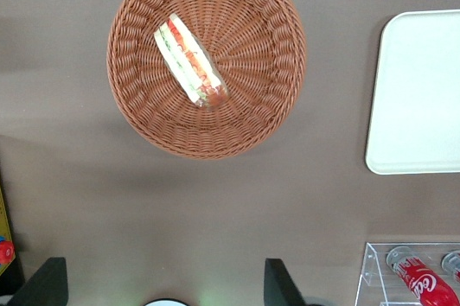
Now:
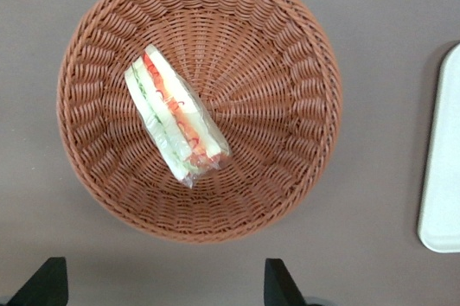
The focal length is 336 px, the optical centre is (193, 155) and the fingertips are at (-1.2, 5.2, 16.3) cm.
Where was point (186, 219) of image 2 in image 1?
[195, 143]
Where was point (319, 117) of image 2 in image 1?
[291, 67]
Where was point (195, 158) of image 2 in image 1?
[204, 88]
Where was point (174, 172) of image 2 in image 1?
[189, 97]
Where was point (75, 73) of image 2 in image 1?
[120, 32]
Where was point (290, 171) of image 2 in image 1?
[270, 108]
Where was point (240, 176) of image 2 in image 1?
[235, 113]
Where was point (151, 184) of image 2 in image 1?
[170, 118]
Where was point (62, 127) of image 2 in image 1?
[110, 71]
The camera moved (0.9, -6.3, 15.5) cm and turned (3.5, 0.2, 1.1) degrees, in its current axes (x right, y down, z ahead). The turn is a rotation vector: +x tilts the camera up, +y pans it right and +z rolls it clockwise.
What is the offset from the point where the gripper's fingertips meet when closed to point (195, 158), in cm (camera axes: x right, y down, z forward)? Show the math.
Match in image 1: (204, 88)
Lens distortion: small
Without the rotation = (204, 88) rotated by (-3.5, -0.2, -1.1) degrees = (202, 109)
Disparity in y = 109 - 158 = -49 px
Pixels from centre = 109 - 155 = -46 px
Depth = (focal length * move down - pixels from centre * move ahead) / disparity = (336 * (-6.3) - (-46) * 15.5) / (-49) = (-2116.8 - (-713)) / (-49) = -1403.8 / (-49) = 28.6 cm
Right of the camera = (x - centre x) * depth / focal length = (195 - 193) * 28.6 / 336 = 0.2 cm
Down from the camera = (y - centre y) * depth / focal length = (158 - 155) * 28.6 / 336 = 0.3 cm
From the fingertips = (right, down, depth) - fingertips = (0.2, 0.3, 28.6) - (-1.2, 5.2, 16.3) = (1.4, -4.9, 12.3) cm
Is that point where the fingertips would close? no
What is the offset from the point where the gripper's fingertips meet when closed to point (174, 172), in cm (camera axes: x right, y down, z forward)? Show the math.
Match in image 1: (189, 97)
Lens distortion: small
Without the rotation = (189, 97) rotated by (-3.5, -0.2, -1.1) degrees = (187, 118)
Disparity in y = 118 - 172 = -54 px
Pixels from centre = 118 - 155 = -37 px
Depth = (focal length * move down - pixels from centre * move ahead) / disparity = (336 * (-6.3) - (-37) * 15.5) / (-54) = (-2116.8 - (-573.5)) / (-54) = -1543.3 / (-54) = 28.6 cm
Right of the camera = (x - centre x) * depth / focal length = (174 - 193) * 28.6 / 336 = -1.6 cm
Down from the camera = (y - centre y) * depth / focal length = (172 - 155) * 28.6 / 336 = 1.4 cm
From the fingertips = (right, down, depth) - fingertips = (-1.6, 1.4, 28.6) - (-1.2, 5.2, 16.3) = (-0.4, -3.8, 12.3) cm
Is that point where the fingertips would close? no
